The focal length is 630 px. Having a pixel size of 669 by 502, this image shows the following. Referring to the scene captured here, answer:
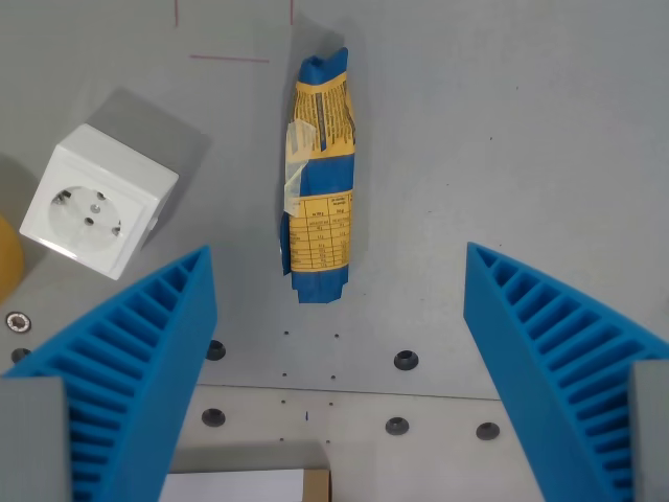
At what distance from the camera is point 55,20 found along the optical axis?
0.360 m

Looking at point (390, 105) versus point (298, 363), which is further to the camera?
point (298, 363)

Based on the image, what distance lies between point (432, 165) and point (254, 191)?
11.5cm

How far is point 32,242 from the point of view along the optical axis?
16.53 inches

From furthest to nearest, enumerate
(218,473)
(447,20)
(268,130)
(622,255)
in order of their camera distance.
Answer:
1. (218,473)
2. (622,255)
3. (268,130)
4. (447,20)

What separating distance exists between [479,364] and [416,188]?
5.74 inches

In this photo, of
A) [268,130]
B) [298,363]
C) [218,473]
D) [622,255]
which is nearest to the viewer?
[268,130]

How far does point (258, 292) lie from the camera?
1.438 ft

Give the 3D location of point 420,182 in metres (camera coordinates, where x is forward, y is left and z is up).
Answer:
(0.405, -0.053, 0.048)

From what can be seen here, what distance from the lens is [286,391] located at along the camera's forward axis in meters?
0.474

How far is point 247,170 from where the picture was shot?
400 millimetres

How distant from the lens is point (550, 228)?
420mm

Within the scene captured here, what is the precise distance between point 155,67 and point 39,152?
0.303ft

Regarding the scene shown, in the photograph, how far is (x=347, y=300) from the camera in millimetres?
442

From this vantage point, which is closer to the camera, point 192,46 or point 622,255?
point 192,46

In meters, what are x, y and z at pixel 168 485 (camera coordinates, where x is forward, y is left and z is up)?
(0.500, 0.133, -0.179)

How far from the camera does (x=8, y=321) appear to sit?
17.55 inches

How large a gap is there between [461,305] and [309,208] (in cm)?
13.7

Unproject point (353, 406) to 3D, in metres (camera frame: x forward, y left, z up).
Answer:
(0.480, -0.012, -0.113)

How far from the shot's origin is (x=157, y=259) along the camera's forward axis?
426 mm

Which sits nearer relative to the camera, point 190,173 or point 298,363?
point 190,173

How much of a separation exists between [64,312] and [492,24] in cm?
33.7

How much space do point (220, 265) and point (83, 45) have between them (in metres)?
0.156
